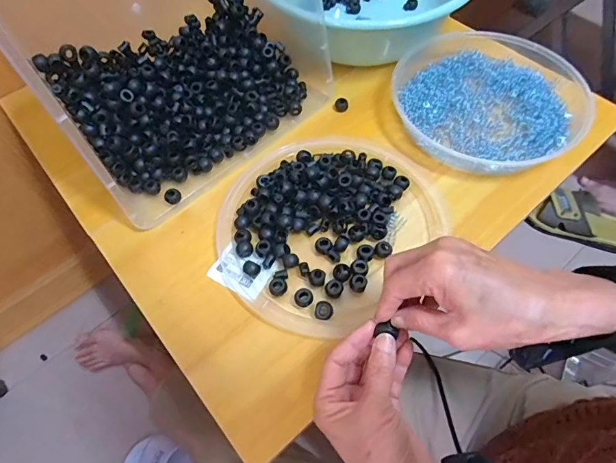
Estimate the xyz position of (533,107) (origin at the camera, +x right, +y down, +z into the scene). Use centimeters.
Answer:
(27.8, -15.3, 50.8)

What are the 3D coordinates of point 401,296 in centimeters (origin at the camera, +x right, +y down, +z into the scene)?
(6.4, 4.4, 28.3)

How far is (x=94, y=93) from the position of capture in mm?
443

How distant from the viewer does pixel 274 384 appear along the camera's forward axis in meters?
0.37

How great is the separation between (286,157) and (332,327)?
212 millimetres

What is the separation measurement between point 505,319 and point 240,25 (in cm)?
46.1

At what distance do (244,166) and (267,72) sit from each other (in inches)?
5.32

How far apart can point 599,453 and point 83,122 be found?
0.53 meters

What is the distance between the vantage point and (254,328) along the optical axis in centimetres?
39.5

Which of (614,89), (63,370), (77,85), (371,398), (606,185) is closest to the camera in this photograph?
(371,398)

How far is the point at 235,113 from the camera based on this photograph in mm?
506

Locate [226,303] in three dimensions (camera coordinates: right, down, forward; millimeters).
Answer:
(-80, 71, 405)

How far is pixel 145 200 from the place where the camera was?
0.46 meters

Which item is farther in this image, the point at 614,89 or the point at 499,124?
the point at 614,89

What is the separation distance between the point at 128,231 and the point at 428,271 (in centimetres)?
34.3

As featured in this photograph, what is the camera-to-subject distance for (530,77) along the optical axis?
20.78 inches

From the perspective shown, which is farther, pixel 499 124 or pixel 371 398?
pixel 499 124

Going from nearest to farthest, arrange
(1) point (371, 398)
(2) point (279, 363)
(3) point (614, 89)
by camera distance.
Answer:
(1) point (371, 398) → (2) point (279, 363) → (3) point (614, 89)

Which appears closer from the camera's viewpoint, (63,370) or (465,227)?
(465,227)

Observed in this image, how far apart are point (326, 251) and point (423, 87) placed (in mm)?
267

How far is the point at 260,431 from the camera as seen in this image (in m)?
0.35

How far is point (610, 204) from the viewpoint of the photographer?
101.4cm

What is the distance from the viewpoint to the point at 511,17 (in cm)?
149.6
